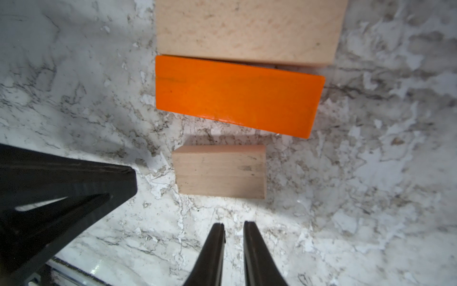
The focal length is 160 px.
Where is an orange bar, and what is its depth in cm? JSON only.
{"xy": [235, 97], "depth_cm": 8.4}
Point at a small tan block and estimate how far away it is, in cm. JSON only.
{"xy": [220, 173], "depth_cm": 9.7}
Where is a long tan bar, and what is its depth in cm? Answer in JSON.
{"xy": [246, 30], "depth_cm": 7.5}
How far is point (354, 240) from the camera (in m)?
0.103
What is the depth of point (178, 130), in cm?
11.3
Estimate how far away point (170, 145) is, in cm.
11.8
